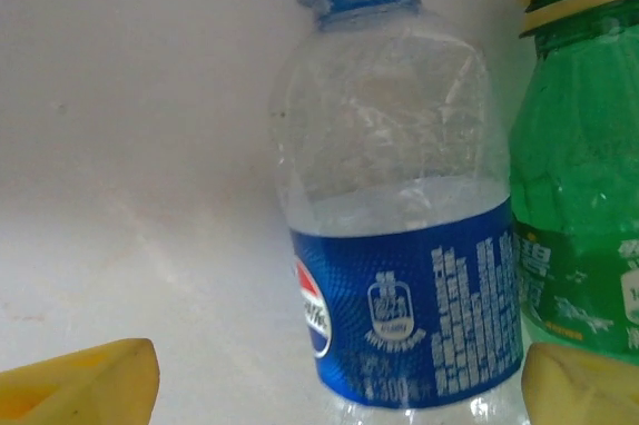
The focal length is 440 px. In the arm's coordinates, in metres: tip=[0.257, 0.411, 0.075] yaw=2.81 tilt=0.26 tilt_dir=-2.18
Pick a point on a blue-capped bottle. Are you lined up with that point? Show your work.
Blue-capped bottle: at (394, 262)
Where the gripper would land: (341, 354)
Error right in the picture ≈ 0.010 m
Error up in the picture ≈ 0.023 m
Picture right, in the arm's axes = (cos(yaw), sin(yaw)) = (cos(2.81), sin(2.81)) = (-0.946, 0.326)
Picture up, in the arm's axes = (-sin(yaw), cos(yaw)) = (-0.326, -0.946)
Move = error right * picture right + error up * picture up = 0.010 * (-0.946, 0.326) + 0.023 * (-0.326, -0.946) = (-0.017, -0.018) m
Target = tip + move = (0.257, 0.411) + (-0.017, -0.018) = (0.240, 0.393) m
Length of the move = sqrt((-0.017)^2 + (-0.018)^2) = 0.025 m
Lined up (within 0.02 m)? 0.025 >= 0.02, so no
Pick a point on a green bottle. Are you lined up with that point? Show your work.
Green bottle: at (596, 206)
Where the gripper would land: (341, 354)
Error right in the picture ≈ 0.055 m
Error up in the picture ≈ 0.033 m
Picture right, in the arm's axes = (cos(yaw), sin(yaw)) = (cos(2.81), sin(2.81)) = (-0.946, 0.326)
Picture up, in the arm's axes = (-sin(yaw), cos(yaw)) = (-0.326, -0.946)
Move = error right * picture right + error up * picture up = 0.055 * (-0.946, 0.326) + 0.033 * (-0.326, -0.946) = (-0.063, -0.013) m
Target = tip + move = (0.257, 0.411) + (-0.063, -0.013) = (0.194, 0.398) m
Length of the move = sqrt((-0.063)^2 + (-0.013)^2) = 0.064 m
Lined up (within 0.02 m)? 0.064 >= 0.02, so no
